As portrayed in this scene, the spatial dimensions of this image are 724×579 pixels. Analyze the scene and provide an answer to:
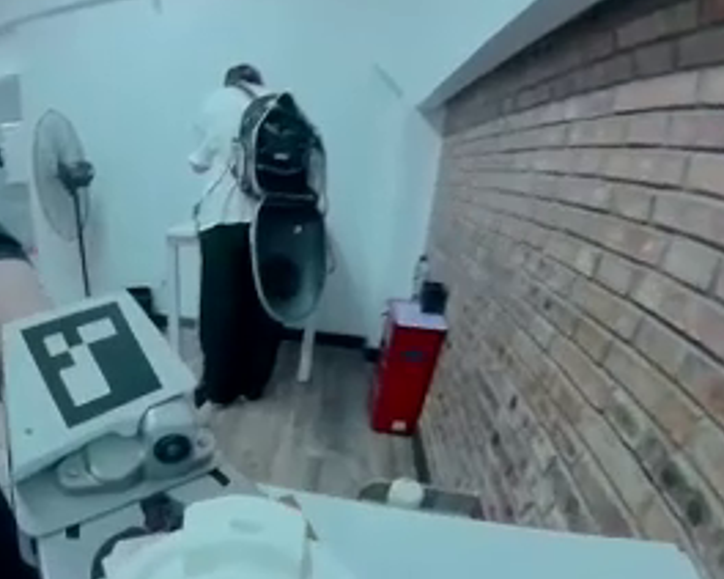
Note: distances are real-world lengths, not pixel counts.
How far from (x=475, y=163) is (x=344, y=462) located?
3.975 feet

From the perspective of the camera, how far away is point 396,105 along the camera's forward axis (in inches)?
87.27

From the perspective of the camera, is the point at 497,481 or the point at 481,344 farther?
the point at 481,344

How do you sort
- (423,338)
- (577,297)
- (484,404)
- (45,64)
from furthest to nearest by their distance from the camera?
(45,64), (423,338), (484,404), (577,297)

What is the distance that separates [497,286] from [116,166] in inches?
82.81

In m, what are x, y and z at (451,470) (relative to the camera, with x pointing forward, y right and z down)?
(1.273, 0.305, 0.551)

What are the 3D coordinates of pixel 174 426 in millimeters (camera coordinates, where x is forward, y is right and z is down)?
(161, -81, 59)

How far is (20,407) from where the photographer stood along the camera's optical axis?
0.130 meters

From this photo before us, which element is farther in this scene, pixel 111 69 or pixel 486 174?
pixel 111 69

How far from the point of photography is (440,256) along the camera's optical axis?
1958mm

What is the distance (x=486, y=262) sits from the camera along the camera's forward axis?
135.6cm

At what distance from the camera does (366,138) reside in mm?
2249

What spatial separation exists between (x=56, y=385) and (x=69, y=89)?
8.835ft

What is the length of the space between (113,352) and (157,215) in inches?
92.82

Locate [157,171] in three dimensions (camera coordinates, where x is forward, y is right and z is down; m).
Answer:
(2.173, -1.098, -0.718)

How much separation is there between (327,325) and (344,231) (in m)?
0.547

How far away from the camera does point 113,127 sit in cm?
208.3

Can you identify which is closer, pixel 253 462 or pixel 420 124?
pixel 253 462

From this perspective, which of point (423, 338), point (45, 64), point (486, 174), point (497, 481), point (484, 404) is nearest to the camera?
point (497, 481)

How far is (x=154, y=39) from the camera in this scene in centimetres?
199.8

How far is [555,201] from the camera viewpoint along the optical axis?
955 millimetres

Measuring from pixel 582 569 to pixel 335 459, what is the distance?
1.318 meters

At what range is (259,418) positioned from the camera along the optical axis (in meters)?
1.716
